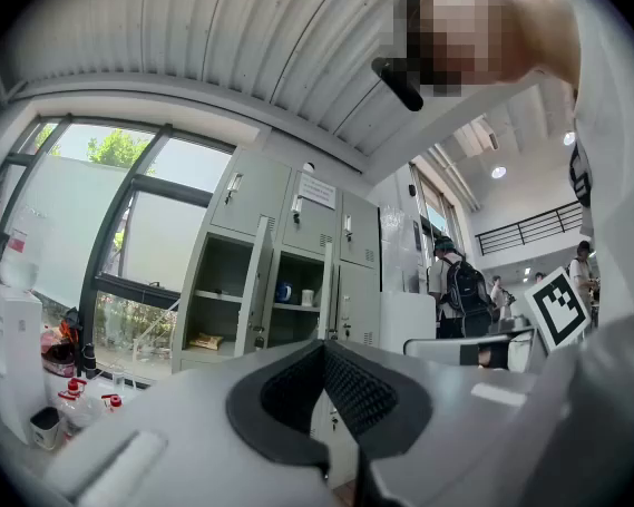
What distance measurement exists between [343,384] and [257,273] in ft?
1.21

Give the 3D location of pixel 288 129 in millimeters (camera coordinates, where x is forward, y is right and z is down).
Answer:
(1448, -295, -1217)

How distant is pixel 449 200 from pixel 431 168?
70.97 inches

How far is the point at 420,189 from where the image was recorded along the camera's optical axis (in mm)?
3345

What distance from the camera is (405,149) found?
4.732 feet

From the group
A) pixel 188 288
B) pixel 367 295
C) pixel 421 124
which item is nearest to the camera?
pixel 188 288

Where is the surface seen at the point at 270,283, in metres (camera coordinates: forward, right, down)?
(0.628, -0.180, 0.114)

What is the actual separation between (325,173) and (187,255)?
4.814ft

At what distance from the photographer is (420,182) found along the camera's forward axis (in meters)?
3.56

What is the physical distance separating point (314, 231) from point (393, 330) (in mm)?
671

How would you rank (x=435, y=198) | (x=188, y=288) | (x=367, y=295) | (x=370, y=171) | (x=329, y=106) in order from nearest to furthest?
(x=188, y=288) → (x=367, y=295) → (x=329, y=106) → (x=370, y=171) → (x=435, y=198)

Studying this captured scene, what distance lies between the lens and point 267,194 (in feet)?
2.36

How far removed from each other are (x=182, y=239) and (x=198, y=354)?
1119mm

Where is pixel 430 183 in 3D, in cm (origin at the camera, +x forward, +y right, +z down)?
(421.9, 335.2, -213.6)

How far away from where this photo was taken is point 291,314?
40.20 inches

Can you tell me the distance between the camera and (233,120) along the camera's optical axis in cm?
122.9

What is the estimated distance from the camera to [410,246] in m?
1.21

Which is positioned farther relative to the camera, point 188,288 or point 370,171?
point 370,171

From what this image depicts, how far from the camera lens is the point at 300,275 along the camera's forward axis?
992 mm

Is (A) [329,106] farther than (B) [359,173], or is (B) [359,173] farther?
(B) [359,173]

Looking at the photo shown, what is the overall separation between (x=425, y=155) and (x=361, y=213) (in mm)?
4245

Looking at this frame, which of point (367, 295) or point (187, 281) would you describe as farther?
point (367, 295)

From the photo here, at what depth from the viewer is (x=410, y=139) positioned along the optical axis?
1.32m
